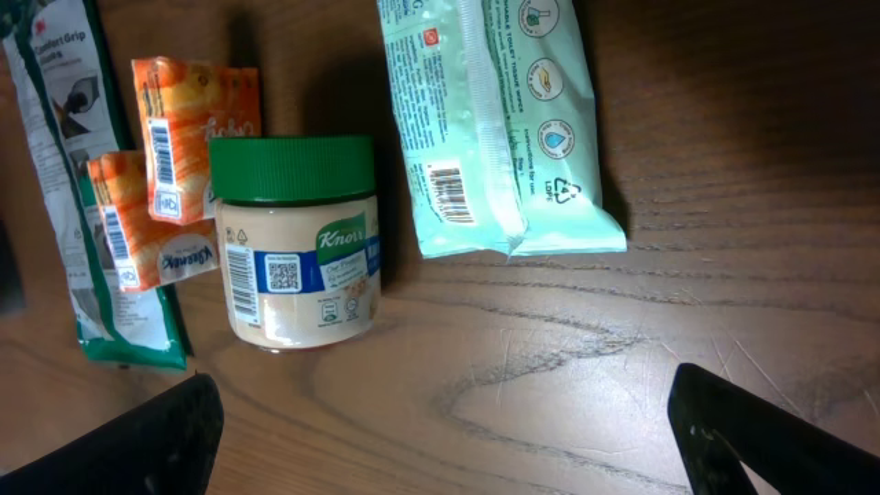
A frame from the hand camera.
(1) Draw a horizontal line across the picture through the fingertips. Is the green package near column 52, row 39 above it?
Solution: Yes.
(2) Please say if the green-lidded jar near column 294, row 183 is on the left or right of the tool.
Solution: Left.
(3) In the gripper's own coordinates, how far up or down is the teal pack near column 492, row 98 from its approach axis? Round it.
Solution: Up by 5 cm.
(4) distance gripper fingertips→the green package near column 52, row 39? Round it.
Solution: 37 cm.
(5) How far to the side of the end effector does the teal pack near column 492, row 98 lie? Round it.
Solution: Right by 2 cm.
